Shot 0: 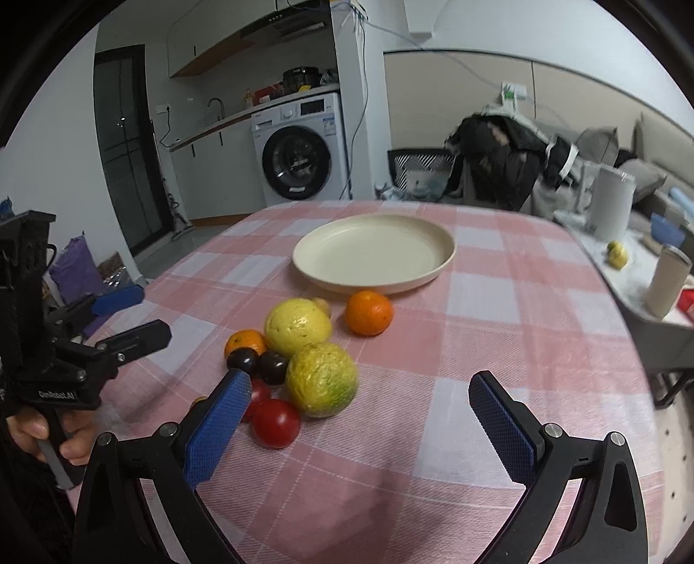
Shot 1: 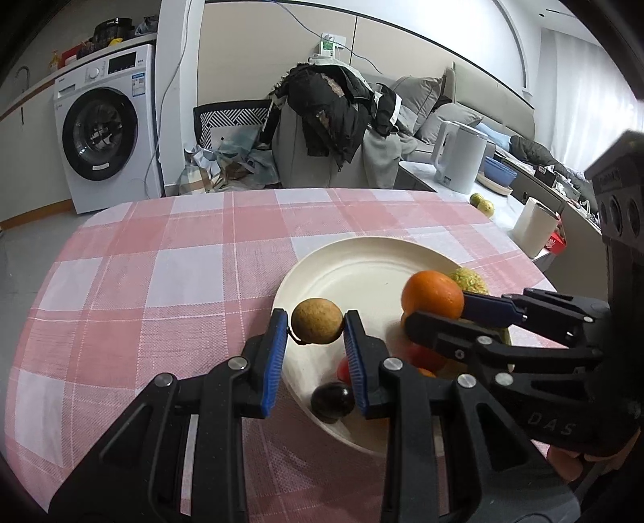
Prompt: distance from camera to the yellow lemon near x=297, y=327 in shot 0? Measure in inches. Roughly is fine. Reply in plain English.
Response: I'd say 7 inches.

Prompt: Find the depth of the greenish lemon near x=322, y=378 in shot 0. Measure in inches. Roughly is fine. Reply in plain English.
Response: It's roughly 6 inches from the lens.

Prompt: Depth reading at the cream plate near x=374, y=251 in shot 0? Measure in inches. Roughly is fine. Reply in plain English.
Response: Roughly 13 inches from the viewpoint.

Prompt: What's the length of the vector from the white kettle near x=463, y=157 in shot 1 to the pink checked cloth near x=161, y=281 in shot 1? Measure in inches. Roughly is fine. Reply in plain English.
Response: About 40 inches, straight-line.

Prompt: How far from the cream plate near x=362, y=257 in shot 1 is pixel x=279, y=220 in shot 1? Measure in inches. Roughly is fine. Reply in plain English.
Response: 5 inches or so.

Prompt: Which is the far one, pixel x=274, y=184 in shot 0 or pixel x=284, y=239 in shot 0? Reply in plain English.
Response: That's pixel x=274, y=184 in shot 0.

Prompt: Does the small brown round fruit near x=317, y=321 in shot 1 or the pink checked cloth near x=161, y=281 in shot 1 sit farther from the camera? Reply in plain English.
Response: I'd go with the pink checked cloth.

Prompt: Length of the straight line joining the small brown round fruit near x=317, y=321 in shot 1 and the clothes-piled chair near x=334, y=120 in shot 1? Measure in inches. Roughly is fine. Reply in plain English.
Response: Close to 44 inches.

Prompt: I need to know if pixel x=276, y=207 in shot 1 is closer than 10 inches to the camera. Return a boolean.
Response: false

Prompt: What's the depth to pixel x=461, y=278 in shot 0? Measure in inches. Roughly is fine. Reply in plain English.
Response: Roughly 11 inches.

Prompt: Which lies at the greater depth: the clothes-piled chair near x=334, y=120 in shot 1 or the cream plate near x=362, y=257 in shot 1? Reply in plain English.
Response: The clothes-piled chair sits farther back.

